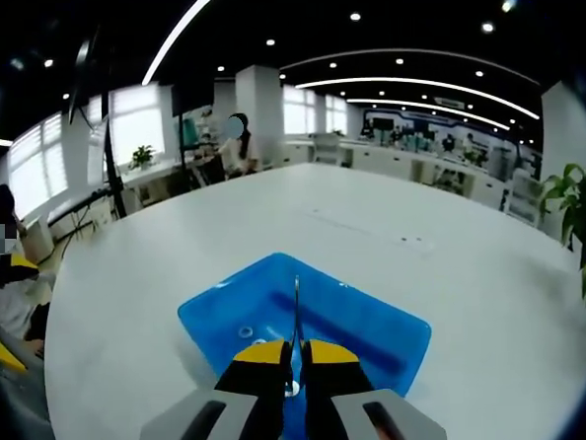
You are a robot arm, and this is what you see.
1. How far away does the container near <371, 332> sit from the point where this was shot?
149 mm
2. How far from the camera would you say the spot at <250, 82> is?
3427 mm
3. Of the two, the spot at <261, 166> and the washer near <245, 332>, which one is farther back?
the spot at <261, 166>
